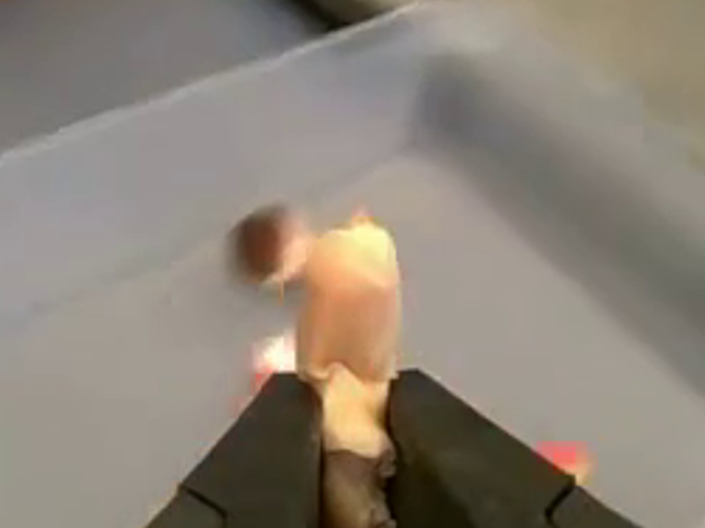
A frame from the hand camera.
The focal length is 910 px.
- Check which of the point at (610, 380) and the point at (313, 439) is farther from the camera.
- The point at (610, 380)
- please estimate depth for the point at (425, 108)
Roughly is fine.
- 14 inches
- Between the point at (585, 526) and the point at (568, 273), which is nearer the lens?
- The point at (585, 526)
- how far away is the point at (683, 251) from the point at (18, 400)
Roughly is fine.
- 9 inches
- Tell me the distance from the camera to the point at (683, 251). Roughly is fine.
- 12 inches
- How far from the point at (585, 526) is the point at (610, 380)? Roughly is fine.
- 10 inches
